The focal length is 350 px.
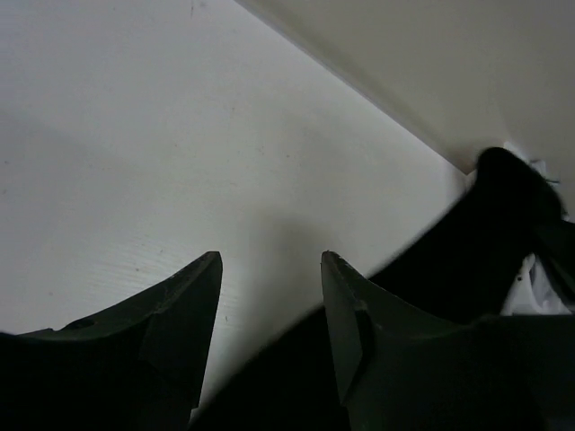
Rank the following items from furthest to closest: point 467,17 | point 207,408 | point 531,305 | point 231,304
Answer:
point 531,305, point 467,17, point 231,304, point 207,408

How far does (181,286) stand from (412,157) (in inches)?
25.48

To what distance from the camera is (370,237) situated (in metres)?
0.53

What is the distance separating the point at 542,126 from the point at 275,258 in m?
0.61

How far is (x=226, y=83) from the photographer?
0.43 m

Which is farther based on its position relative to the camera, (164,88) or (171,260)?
(164,88)

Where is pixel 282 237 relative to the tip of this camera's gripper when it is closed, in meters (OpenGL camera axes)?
(0.007, -0.004, -0.274)

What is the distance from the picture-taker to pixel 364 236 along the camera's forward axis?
0.52m

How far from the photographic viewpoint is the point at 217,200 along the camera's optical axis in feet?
1.25

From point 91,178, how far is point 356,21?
440 millimetres

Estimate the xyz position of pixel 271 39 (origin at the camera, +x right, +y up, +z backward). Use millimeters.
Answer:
(-13, 266, -509)

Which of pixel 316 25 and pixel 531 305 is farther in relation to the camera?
pixel 531 305

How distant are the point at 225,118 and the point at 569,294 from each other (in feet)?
1.24

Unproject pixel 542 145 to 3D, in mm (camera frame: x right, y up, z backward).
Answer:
(536, 153, -710)

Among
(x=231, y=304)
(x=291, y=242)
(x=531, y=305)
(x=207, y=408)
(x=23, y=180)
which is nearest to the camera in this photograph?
(x=23, y=180)

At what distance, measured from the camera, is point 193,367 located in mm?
108

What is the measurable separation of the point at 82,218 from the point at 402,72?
0.54 m

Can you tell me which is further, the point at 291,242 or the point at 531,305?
the point at 531,305

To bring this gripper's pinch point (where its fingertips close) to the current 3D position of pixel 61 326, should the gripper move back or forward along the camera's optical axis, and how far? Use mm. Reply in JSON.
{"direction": "forward", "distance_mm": 119}

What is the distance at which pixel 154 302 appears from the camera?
0.294 ft

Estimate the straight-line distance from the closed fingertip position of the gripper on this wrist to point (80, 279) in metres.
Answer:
0.21

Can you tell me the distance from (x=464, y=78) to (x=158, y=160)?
52.6cm

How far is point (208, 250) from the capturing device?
36.1 centimetres

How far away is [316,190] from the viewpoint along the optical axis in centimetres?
48.1

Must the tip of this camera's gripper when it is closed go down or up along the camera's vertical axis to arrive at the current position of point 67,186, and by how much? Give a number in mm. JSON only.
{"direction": "up", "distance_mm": 46}

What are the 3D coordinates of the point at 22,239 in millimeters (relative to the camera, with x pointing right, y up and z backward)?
(-200, -15, -268)

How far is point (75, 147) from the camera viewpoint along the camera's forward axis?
0.31m
